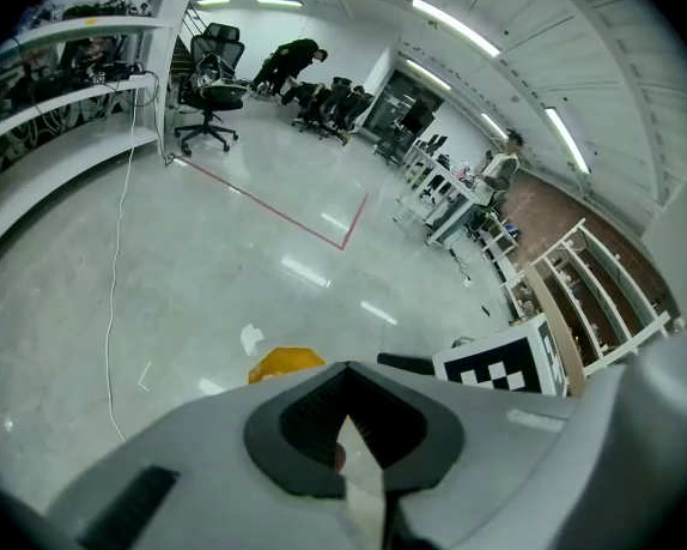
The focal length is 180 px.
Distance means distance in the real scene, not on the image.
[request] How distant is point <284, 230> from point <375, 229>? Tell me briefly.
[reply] Roughly 0.86 m in a straight line.
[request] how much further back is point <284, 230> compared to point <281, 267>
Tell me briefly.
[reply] Around 0.17 m, I think.
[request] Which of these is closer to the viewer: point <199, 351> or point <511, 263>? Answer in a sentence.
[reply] I'd say point <199, 351>.
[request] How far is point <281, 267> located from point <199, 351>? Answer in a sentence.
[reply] The distance is about 0.53 m.
